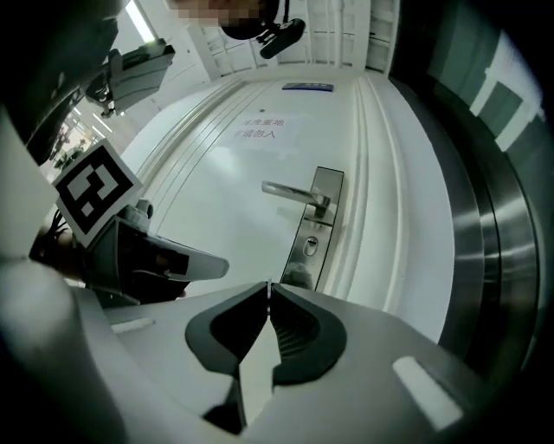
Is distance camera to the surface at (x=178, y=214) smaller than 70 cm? yes
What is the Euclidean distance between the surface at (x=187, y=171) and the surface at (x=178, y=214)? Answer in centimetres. 18.5
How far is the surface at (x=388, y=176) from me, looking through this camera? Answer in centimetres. 21.9
